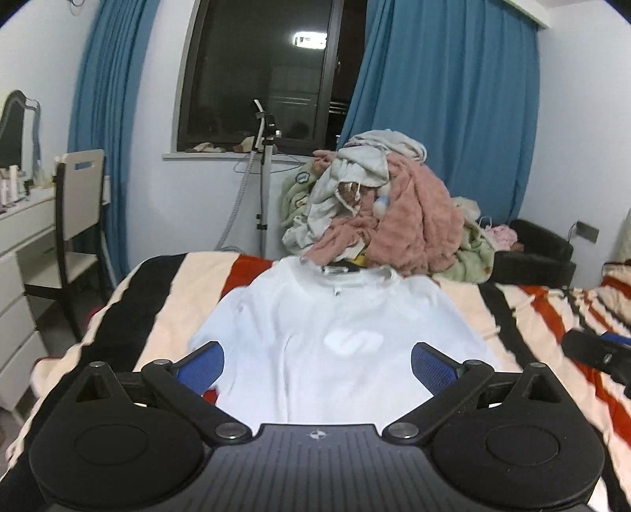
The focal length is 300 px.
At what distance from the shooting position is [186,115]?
1.44m

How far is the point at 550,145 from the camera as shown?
139.0 centimetres

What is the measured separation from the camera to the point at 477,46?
1.26 m

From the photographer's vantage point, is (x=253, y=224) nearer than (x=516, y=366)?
No

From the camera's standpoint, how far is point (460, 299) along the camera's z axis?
645 millimetres

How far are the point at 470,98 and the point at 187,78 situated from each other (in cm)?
175.5

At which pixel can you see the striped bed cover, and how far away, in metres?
(166,292), 0.486 metres

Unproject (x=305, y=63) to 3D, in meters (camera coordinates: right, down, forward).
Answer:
(-0.079, -1.277, 1.430)

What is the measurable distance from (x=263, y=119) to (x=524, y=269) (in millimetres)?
1407

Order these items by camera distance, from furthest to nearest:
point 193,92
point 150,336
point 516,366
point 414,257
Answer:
point 193,92 > point 414,257 > point 516,366 > point 150,336

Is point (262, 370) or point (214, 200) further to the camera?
point (214, 200)

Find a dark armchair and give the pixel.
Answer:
(540,252)

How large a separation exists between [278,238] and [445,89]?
4.443ft

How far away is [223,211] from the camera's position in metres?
1.63

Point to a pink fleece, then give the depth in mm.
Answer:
(394, 225), 1121 mm

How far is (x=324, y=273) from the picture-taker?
0.65 m

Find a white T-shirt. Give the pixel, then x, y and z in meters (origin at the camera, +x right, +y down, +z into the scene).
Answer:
(316, 315), at (-0.004, 0.071, 0.515)

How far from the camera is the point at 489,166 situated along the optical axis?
162.9 centimetres

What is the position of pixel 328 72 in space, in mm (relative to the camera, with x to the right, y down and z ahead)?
(59, -1225, 1464)

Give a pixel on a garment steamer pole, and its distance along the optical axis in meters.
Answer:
(264,181), 1.280 meters

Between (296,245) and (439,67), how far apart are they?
139.3cm

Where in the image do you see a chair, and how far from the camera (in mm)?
[75, 209], 853 mm

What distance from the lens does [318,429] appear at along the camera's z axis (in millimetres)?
60
